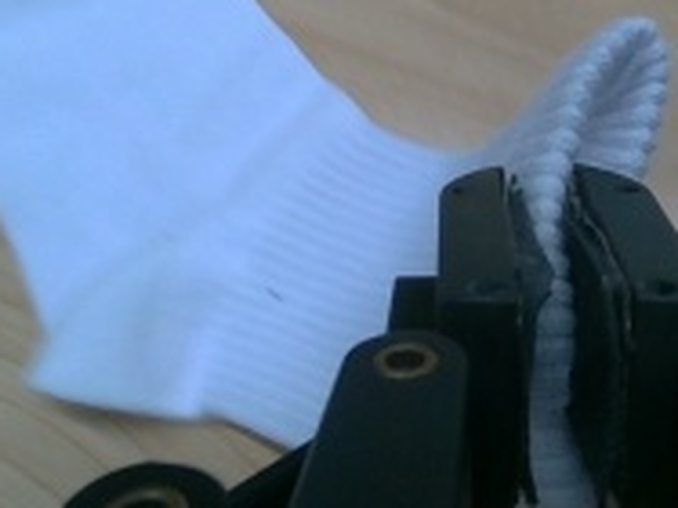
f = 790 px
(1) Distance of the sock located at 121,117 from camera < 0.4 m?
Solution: Yes
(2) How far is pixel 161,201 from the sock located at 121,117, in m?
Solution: Approx. 0.028 m
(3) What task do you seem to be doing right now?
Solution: Gripping a white sock by its cuff
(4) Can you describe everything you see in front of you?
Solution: A white sock with a ribbed cuff lies on a light wood-grain surface. My black gripper, on the right side of the view, has the edge of the cuff between its jaws. The picture is a little blurry, and a small dark mark shows on the ribbed part.
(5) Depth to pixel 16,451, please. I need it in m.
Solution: Approx. 0.185 m
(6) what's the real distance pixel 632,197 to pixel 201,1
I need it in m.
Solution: Approx. 0.151 m
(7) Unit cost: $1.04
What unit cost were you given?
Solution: $1.04
